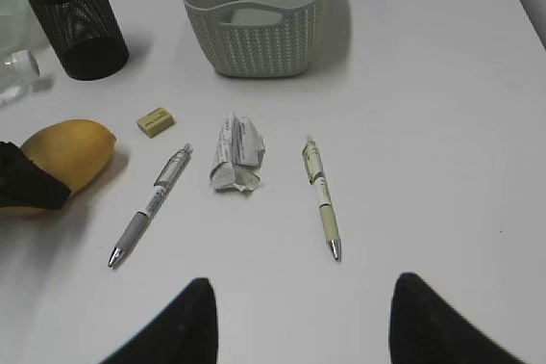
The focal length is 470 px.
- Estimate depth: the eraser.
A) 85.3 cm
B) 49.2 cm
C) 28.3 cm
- B
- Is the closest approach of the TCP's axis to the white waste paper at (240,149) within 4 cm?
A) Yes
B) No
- B
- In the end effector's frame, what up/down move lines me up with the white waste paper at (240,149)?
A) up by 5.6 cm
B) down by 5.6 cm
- B
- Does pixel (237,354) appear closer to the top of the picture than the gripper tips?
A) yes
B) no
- B
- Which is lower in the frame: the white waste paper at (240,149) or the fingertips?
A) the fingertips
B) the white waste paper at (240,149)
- A
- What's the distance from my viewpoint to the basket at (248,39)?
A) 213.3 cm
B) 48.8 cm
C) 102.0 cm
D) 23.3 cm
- B
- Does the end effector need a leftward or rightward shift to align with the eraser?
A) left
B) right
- A
